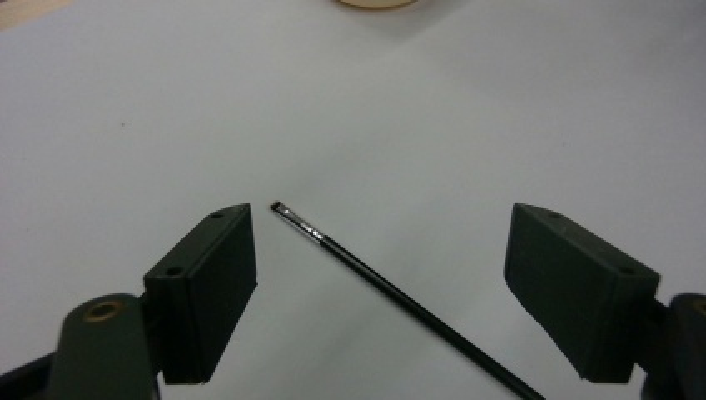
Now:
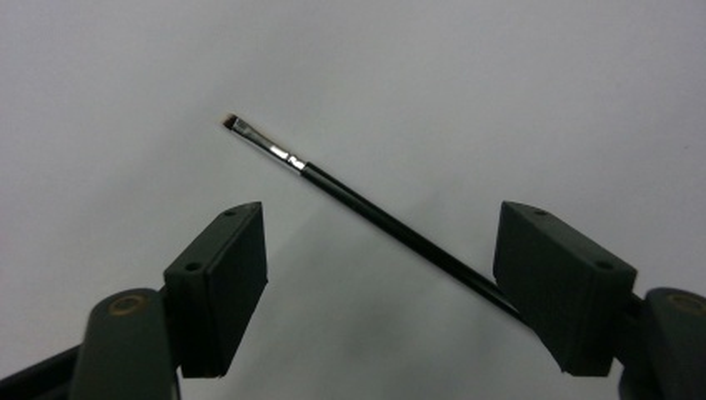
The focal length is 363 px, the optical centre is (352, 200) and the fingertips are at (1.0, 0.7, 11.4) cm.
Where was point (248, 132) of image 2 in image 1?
[287, 213]
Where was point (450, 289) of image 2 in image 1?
[442, 350]
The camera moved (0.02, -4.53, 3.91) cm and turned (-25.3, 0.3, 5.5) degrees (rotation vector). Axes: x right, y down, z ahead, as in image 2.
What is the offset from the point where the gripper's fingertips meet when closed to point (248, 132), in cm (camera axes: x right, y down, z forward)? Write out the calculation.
In image 1: (287, 213)
Lens distortion: small
Without the rotation = (287, 213) rotated by (25.3, -0.3, -5.5) degrees = (273, 51)
Parallax in y = 51 - 132 = -81 px
Pixels from centre = 51 - 200 = -149 px
Depth = (focal length * move down - pixels from centre * move ahead) / parallax = (363 * (-4.53) - (-149) * 3.91) / (-81) = (-1644.39 - (-582.59)) / (-81) = -1061.8 / (-81) = 13.1 cm
Right of the camera = (x - centre x) * depth / focal length = (248 - 352) * 13.1 / 363 = -3.8 cm
Down from the camera = (y - centre y) * depth / focal length = (132 - 200) * 13.1 / 363 = -2.5 cm
From the fingertips = (right, down, depth) - fingertips = (-3.8, -2.5, 13.1) - (1.0, 0.7, 11.4) = (-4.8, -3.2, 1.7) cm
Is that point where the fingertips would close? no
